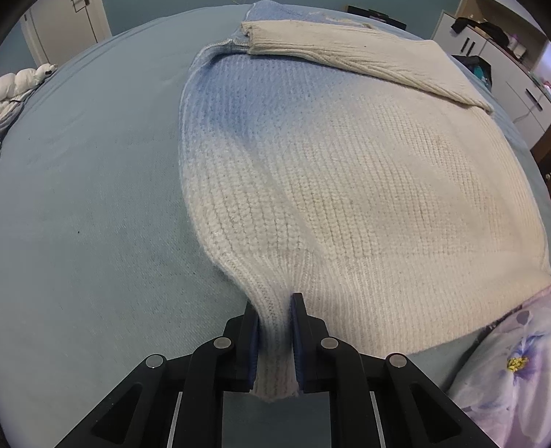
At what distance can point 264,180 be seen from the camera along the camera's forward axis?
0.485 feet

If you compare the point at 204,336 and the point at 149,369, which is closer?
the point at 149,369

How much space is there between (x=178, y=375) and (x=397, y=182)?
0.615ft

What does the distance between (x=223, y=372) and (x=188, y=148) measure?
0.144 metres

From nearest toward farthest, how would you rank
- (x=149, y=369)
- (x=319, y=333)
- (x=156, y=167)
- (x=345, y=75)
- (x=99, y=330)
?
(x=149, y=369) → (x=319, y=333) → (x=99, y=330) → (x=156, y=167) → (x=345, y=75)

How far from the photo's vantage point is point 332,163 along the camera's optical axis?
16.7cm

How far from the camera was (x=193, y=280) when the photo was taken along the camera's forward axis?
127mm

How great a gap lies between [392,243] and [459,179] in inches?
4.69

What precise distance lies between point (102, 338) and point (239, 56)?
329mm

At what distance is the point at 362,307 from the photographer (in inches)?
4.80

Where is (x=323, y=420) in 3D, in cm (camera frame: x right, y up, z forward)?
(3.1, -12.4, 9.8)

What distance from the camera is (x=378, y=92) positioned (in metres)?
0.217

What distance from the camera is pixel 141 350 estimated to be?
0.345 ft

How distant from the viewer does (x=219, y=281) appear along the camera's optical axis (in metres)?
0.128

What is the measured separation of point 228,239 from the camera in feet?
0.412

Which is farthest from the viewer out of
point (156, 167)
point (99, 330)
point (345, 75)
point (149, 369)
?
point (345, 75)

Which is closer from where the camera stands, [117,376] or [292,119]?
[117,376]

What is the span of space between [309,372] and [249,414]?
7.9cm

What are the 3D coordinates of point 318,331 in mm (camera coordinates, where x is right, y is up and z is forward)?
(17, -43, 81)

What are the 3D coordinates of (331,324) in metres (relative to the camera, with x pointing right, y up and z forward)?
(0.032, -0.056, 0.114)

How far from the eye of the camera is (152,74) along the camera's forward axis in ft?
0.736

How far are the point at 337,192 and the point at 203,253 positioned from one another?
10.0 cm

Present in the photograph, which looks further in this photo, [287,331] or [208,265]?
[208,265]
